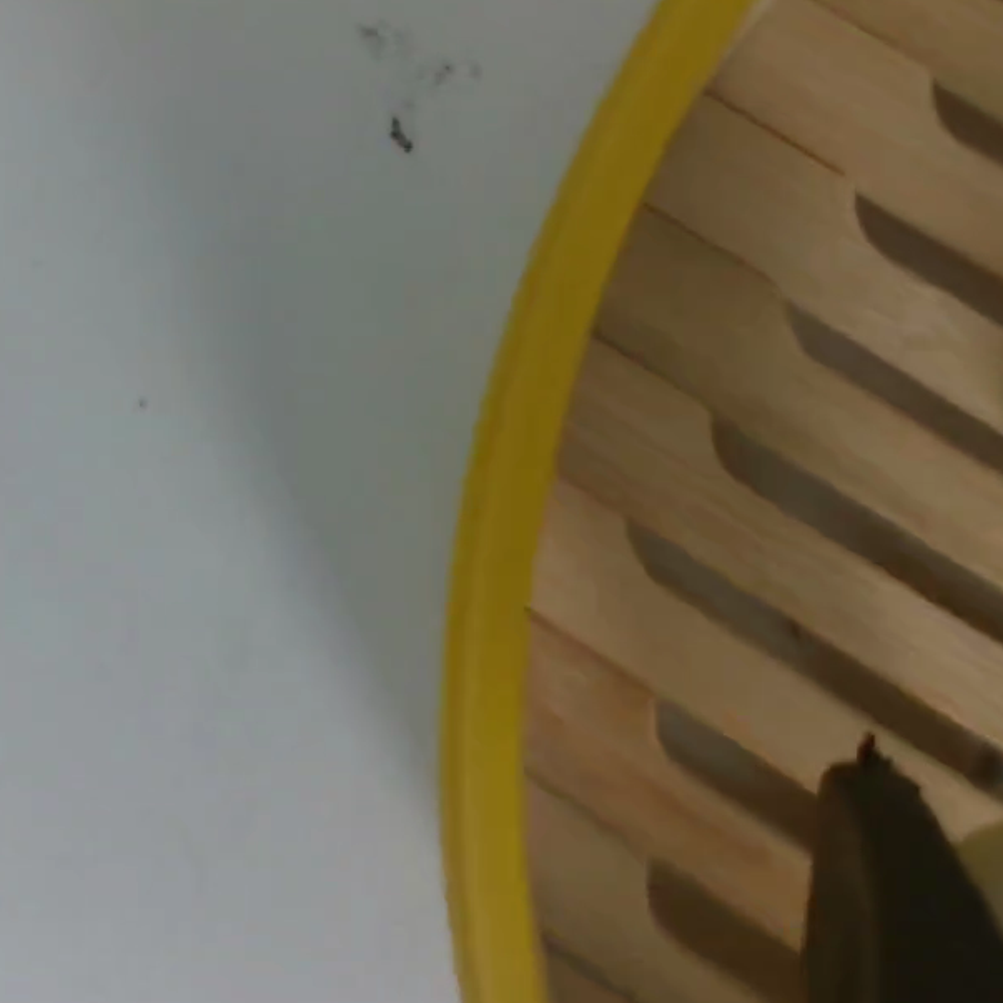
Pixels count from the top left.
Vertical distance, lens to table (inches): 7.8
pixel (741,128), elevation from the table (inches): 1.1
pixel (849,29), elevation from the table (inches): 1.1
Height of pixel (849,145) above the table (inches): 1.1
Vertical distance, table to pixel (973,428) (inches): 1.1
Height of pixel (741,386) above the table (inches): 1.1
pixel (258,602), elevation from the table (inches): 0.0
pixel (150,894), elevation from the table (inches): 0.0
